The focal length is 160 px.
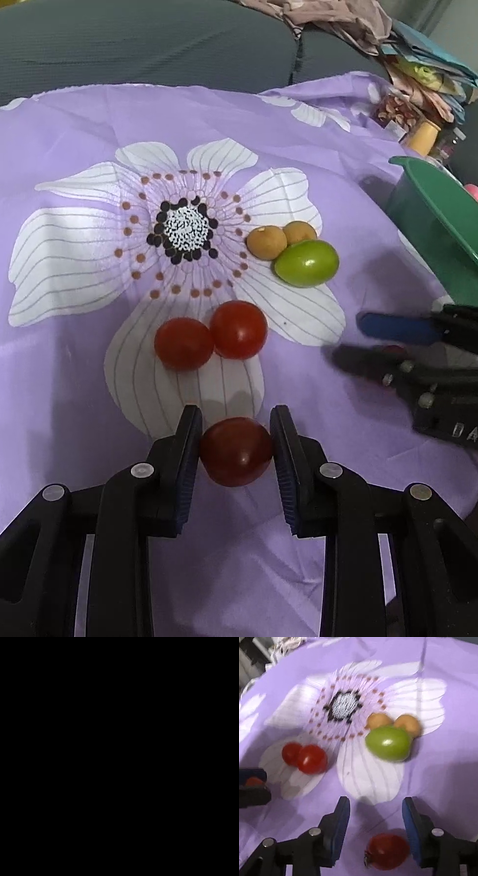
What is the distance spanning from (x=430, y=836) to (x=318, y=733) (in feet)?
0.551

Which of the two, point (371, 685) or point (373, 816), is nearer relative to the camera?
point (373, 816)

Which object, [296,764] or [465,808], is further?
[296,764]

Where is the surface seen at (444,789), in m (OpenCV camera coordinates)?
(0.067, 0.026, 0.112)

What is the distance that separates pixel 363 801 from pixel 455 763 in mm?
87

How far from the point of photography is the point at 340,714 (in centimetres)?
19.6

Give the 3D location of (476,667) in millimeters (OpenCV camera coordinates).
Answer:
(210, -169, 203)

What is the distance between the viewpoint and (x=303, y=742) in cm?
19.4

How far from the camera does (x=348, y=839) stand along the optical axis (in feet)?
0.394

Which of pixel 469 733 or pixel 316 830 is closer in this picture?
pixel 316 830

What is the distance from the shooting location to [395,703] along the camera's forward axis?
0.570 feet

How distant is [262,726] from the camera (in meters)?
0.199

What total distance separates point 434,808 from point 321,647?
19.49 inches

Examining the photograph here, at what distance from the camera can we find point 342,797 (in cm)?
11.5

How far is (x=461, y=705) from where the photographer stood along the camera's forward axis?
5.49 inches

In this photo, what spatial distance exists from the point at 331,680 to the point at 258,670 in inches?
72.28

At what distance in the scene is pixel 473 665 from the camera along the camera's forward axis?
0.680 feet

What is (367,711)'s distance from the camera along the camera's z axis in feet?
0.612

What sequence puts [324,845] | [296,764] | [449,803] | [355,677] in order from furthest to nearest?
1. [355,677]
2. [296,764]
3. [449,803]
4. [324,845]

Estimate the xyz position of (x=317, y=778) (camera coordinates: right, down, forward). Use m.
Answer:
(-0.043, 0.023, 0.162)

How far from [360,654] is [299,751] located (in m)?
0.235

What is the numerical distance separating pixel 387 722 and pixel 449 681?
9.7cm

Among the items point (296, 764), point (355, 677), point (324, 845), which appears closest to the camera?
point (324, 845)
